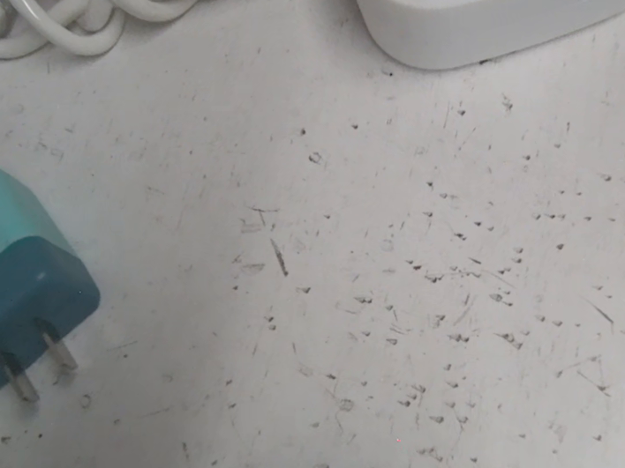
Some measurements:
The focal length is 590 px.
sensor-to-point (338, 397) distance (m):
0.163
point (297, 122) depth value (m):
0.195
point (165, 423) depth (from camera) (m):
0.173
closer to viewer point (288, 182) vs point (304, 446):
point (304, 446)
